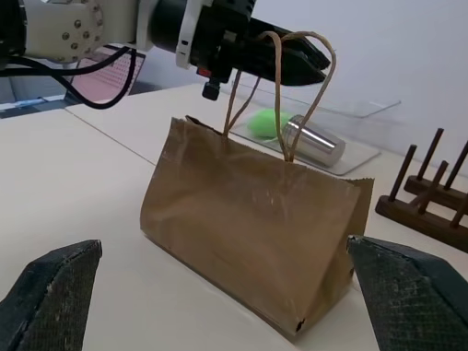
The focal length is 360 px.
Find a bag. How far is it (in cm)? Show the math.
Pixel: (251, 217)
Endpoints: (229, 293), (275, 157)
Span in pixels = sqrt((275 - 229)**2 + (293 - 157)**2) = 144 px
True span ~ 12.4 cm
Distance from the camera = focal length * true span / span in pixels = 360 * 12.4 / 144 = 31.0 cm
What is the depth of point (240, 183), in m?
0.308
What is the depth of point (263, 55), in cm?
28.4
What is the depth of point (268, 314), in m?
0.297
